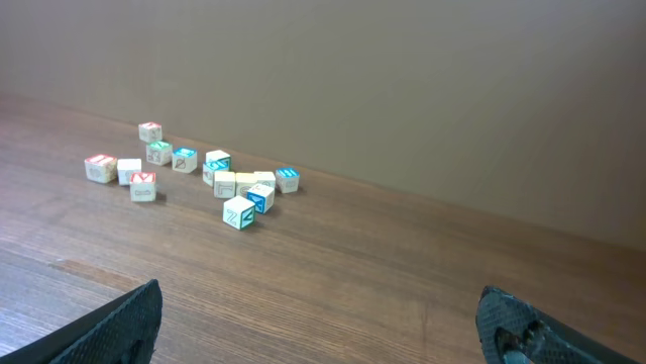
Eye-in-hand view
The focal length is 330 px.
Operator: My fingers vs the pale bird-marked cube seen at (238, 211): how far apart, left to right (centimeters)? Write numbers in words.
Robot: left eleven centimetres
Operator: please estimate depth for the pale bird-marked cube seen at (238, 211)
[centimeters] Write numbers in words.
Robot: forty-two centimetres
